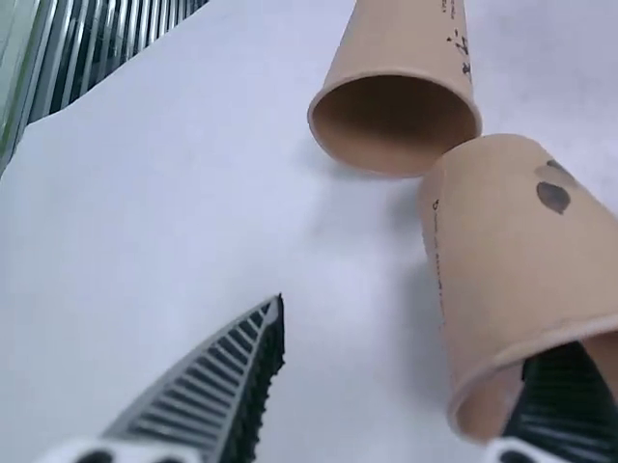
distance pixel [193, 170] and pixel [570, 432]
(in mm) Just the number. 244
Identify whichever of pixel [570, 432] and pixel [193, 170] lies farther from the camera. pixel [193, 170]
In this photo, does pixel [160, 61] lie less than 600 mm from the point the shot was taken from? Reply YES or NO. YES
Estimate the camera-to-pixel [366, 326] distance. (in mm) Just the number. 205
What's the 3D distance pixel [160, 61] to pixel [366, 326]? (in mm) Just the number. 243
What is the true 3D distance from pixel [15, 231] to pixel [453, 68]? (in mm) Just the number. 356
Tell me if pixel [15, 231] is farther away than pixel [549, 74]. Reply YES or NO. YES
